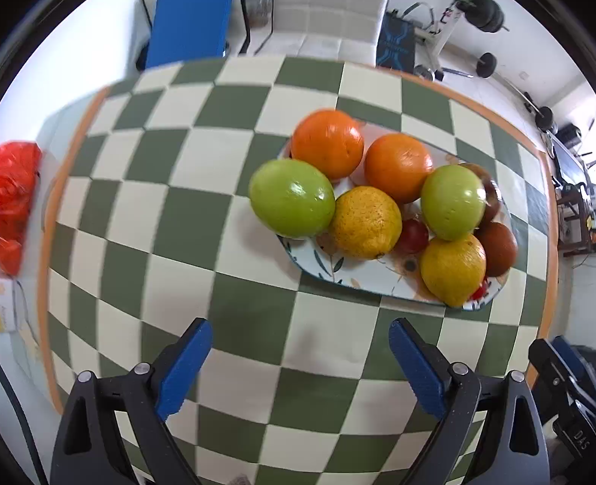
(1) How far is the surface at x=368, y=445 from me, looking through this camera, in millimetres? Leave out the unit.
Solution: 188
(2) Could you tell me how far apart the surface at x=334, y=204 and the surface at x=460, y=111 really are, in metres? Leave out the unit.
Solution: 0.285
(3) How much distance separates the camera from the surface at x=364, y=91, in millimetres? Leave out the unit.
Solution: 242
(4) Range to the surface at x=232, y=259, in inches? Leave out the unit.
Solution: 8.5
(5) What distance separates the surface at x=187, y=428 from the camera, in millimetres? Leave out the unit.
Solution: 190
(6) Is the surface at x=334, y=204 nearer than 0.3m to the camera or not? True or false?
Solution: true
